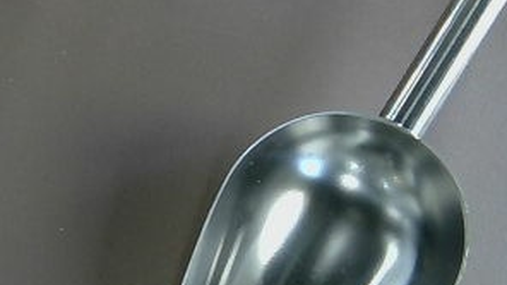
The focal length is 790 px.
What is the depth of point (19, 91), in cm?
34.5
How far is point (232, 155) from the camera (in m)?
0.344
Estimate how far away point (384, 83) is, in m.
0.349
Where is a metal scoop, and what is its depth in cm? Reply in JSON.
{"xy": [329, 256], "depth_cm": 31.8}
